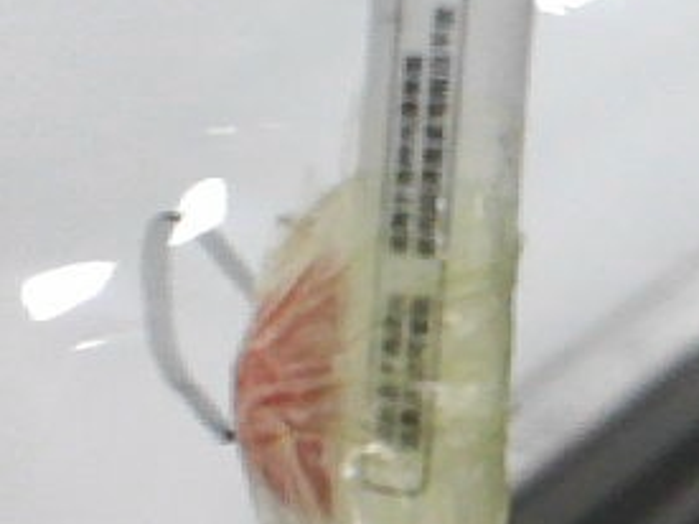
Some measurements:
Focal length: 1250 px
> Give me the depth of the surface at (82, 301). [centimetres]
25.3 centimetres
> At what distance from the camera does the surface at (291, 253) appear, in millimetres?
124 millimetres
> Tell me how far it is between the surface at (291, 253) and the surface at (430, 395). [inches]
0.9 inches
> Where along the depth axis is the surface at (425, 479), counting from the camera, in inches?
4.4 inches
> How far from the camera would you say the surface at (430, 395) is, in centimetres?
11.1 centimetres
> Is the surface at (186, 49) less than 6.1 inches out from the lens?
no
